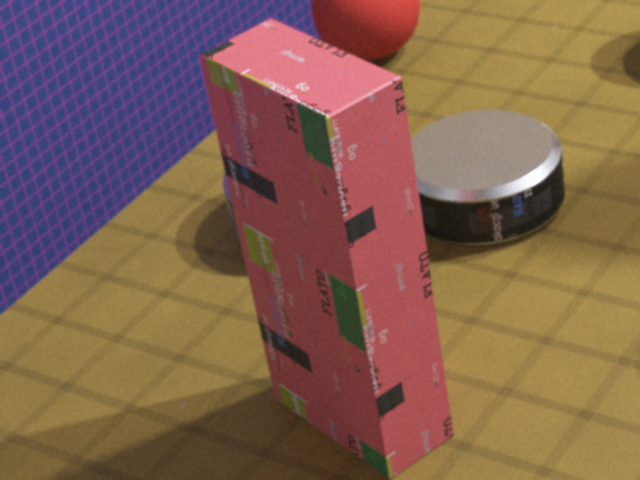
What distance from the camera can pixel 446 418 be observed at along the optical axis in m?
0.740

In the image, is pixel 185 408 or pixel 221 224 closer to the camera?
pixel 185 408

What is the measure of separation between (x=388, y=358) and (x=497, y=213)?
170 millimetres

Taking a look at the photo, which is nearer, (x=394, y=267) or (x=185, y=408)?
(x=394, y=267)

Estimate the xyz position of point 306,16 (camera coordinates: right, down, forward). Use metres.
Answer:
(-0.011, -0.179, 1.353)

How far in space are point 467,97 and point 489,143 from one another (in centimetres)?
11.6

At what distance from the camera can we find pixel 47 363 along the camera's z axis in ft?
2.750

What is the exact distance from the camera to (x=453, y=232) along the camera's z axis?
33.75 inches

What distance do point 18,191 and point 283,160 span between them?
48.1 centimetres

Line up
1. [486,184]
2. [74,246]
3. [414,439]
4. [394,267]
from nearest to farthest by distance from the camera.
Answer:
[394,267] < [414,439] < [486,184] < [74,246]

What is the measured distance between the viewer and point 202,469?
29.75 inches

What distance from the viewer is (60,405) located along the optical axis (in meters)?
0.809

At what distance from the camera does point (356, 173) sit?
64.9cm

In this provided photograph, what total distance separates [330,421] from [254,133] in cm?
14.6

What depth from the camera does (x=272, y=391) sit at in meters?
0.793

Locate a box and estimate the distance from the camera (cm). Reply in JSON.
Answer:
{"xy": [332, 239], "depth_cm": 66.9}

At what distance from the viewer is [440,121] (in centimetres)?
90.2

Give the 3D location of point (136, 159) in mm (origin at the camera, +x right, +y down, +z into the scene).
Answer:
(-131, -58, 1211)
